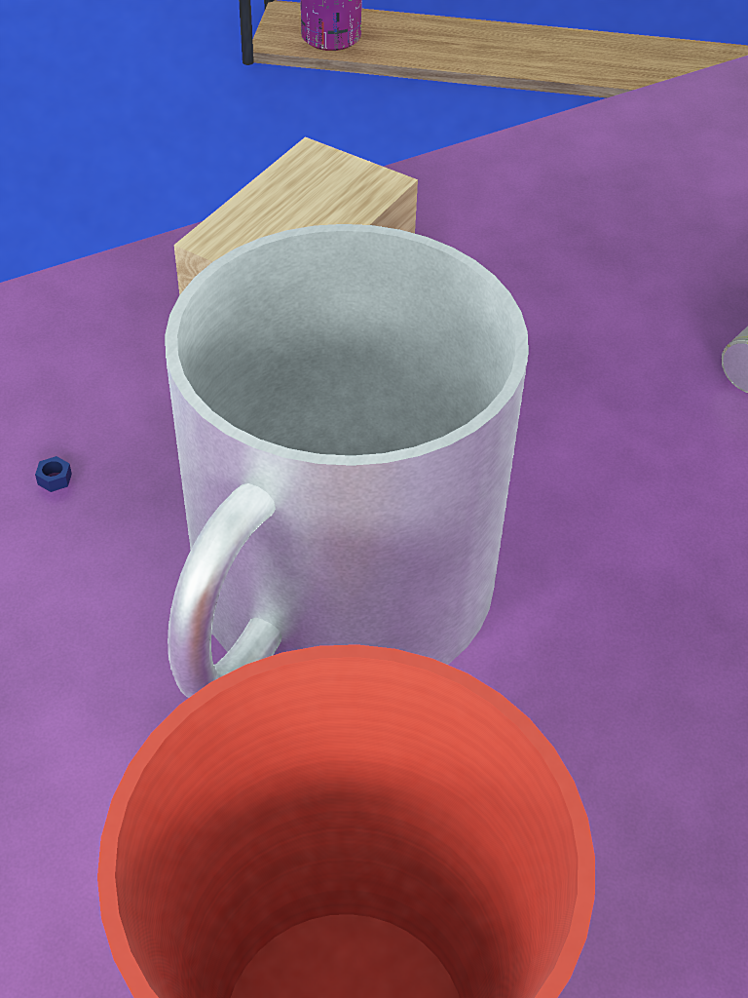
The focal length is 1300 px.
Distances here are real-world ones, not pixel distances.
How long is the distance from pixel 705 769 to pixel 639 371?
0.511 ft

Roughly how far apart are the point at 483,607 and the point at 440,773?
0.335 ft

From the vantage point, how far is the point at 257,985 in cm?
30.2

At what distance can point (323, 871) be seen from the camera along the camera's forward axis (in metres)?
0.301

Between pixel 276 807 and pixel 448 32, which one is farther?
pixel 448 32

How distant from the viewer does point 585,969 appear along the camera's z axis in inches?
12.20

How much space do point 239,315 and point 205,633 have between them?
9.8 centimetres

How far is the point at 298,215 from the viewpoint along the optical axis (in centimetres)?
44.8

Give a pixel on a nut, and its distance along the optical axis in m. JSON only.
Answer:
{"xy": [51, 468], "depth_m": 0.411}

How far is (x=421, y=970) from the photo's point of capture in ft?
1.000

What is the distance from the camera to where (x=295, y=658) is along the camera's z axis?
25.6cm

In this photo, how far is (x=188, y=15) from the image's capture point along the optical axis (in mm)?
1995

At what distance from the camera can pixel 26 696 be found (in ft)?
1.172

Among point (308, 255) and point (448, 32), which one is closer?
point (308, 255)

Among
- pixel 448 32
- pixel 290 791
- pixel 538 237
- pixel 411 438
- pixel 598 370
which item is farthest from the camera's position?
pixel 448 32

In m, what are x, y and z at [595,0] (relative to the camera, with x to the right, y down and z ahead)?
(0.349, -0.785, 2.054)

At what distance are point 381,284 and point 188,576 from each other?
11.2 centimetres

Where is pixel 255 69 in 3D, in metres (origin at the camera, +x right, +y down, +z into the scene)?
(-0.172, -0.623, 1.894)
